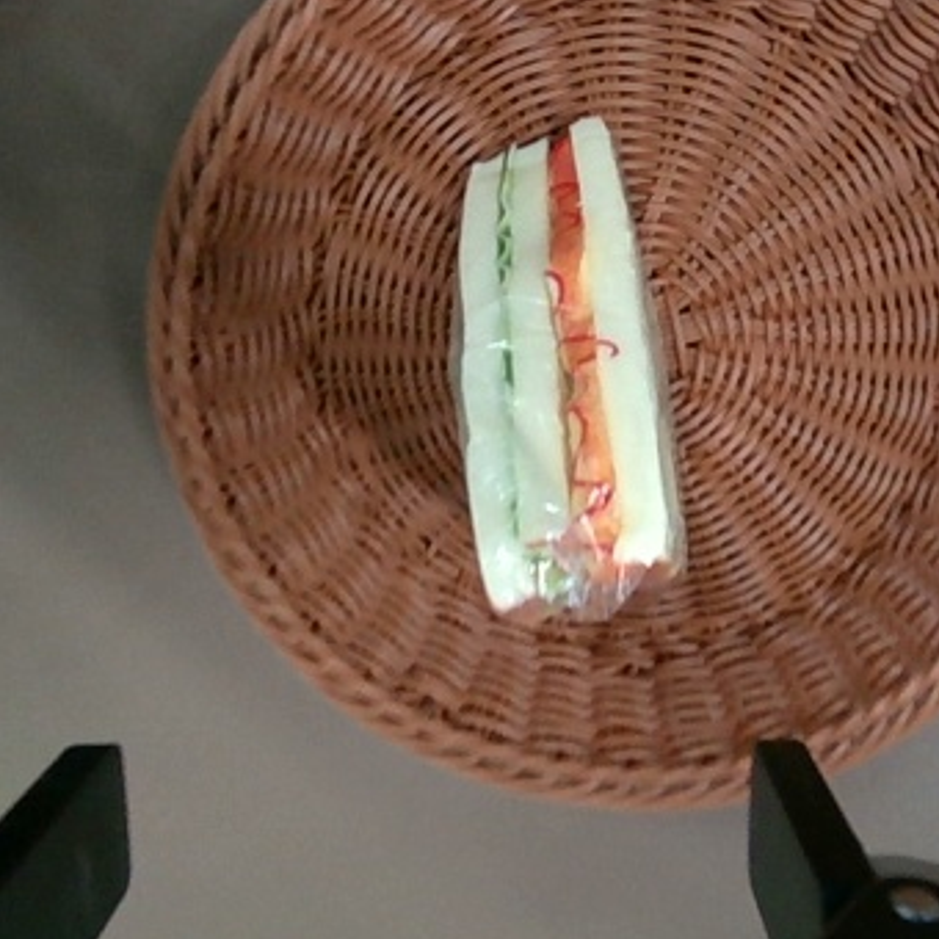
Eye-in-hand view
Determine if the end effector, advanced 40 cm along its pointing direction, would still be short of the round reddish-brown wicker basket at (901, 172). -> No.
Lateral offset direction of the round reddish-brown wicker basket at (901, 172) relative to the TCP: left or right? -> Confirmed: right.
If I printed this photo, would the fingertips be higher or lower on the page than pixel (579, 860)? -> In the photo, the fingertips appear higher than pixel (579, 860).
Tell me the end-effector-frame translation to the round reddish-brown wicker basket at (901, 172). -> You'd move 11.7 cm to the right, 9.6 cm up and 19.6 cm forward.
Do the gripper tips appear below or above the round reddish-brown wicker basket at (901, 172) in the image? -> The gripper tips appear below the round reddish-brown wicker basket at (901, 172) in the image.
